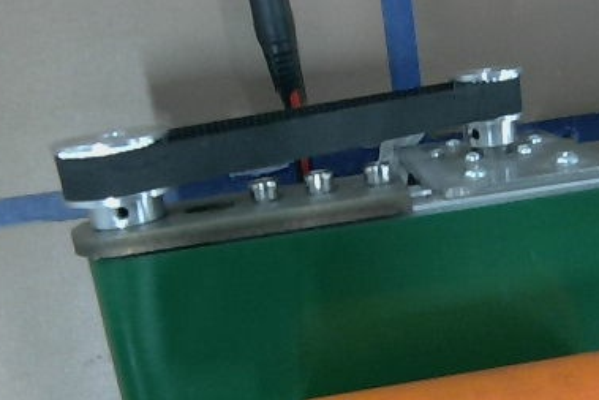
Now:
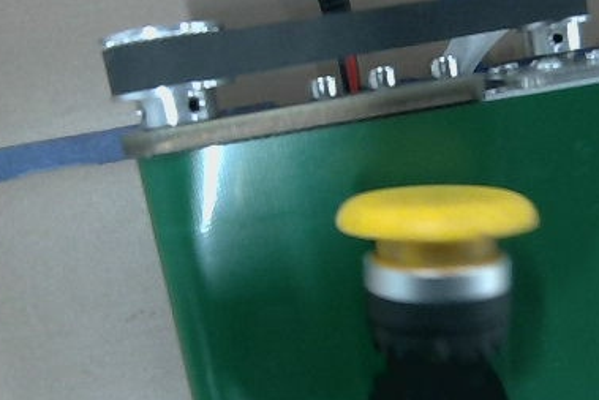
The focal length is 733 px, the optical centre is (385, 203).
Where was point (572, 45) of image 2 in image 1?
[506, 139]
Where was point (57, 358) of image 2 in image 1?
[19, 397]
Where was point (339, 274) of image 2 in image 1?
[273, 364]
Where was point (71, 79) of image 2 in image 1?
[33, 142]
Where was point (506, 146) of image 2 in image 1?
[431, 252]
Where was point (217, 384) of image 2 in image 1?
out of view
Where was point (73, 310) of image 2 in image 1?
[34, 354]
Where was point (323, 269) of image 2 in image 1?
[258, 360]
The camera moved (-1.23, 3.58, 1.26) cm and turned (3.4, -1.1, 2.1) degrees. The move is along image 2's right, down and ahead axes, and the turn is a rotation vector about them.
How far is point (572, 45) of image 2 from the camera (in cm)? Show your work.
In image 1: (506, 139)
Lens distortion: small
Corrected for the turn = (506, 139) rotated by (-3.4, 1.1, -2.1) degrees = (518, 178)
Disparity in y = 178 - 45 = 133 px
Pixels from centre = 178 - 203 = -25 px
Depth = (focal length * move down - pixels from centre * move ahead) / disparity = (733 * 3.58 - (-25) * 1.26) / 133 = (2624.14 - (-31.5)) / 133 = 2655.64 / 133 = 20.0 cm
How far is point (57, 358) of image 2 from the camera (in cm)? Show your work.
In image 1: (19, 397)
Lens distortion: small
Corrected for the turn = (19, 397) rotated by (-3.4, 1.1, -2.1) degrees = (38, 456)
Disparity in y = 456 - 358 = 98 px
Pixels from centre = 456 - 203 = 253 px
Depth = (focal length * move down - pixels from centre * move ahead) / disparity = (733 * 3.58 - 253 * 1.26) / 98 = (2624.14 - 318.78) / 98 = 2305.36 / 98 = 23.5 cm
